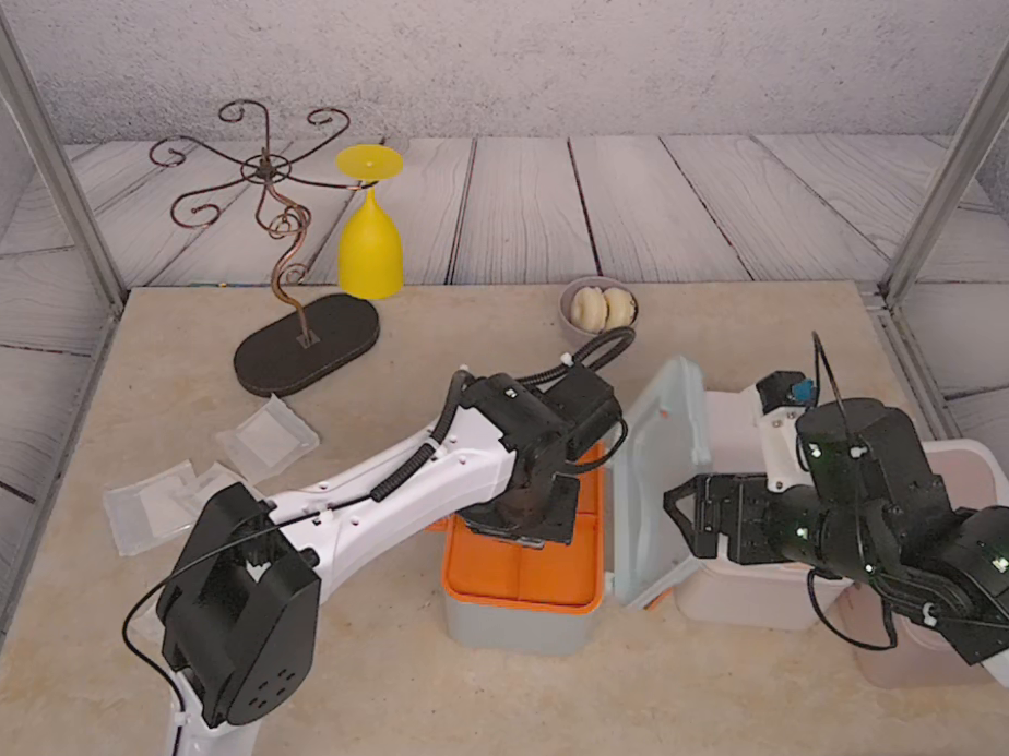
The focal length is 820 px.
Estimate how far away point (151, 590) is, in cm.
47.1
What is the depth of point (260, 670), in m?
0.483
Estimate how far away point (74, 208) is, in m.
1.128
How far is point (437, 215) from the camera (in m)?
1.173
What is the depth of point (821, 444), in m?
0.533
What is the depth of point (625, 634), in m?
0.897
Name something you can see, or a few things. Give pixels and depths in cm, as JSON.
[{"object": "yellow plastic wine glass", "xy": [370, 240], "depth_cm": 96.5}, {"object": "brown wire glass rack", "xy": [280, 348], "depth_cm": 115.0}]
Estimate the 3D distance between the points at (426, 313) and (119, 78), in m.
0.506
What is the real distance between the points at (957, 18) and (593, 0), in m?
0.422
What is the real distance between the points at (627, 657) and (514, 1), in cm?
74.1
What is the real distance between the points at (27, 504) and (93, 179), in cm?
43.8
